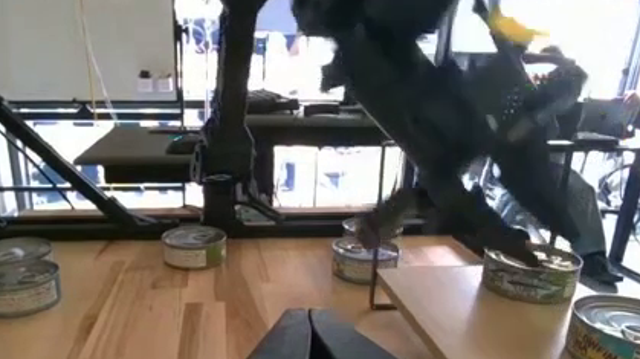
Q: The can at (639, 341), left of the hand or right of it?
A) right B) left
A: A)
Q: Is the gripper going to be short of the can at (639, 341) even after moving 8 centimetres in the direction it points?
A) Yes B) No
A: A)
